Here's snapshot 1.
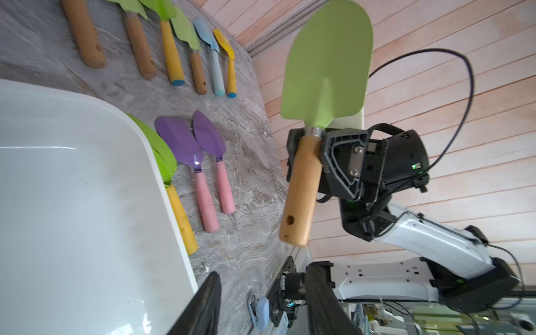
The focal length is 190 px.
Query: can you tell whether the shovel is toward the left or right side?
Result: left
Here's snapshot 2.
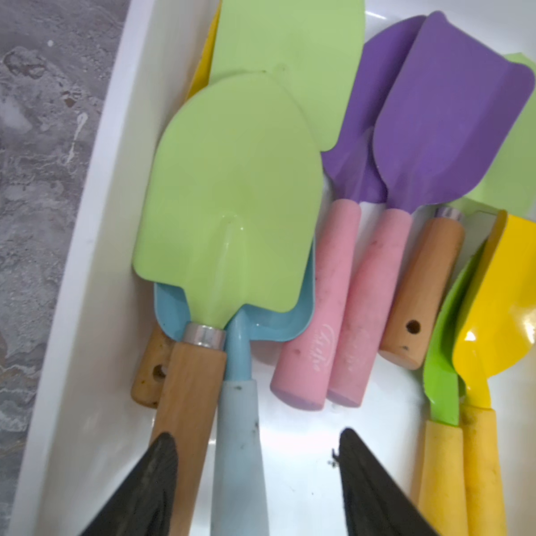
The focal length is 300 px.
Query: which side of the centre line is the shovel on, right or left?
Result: right
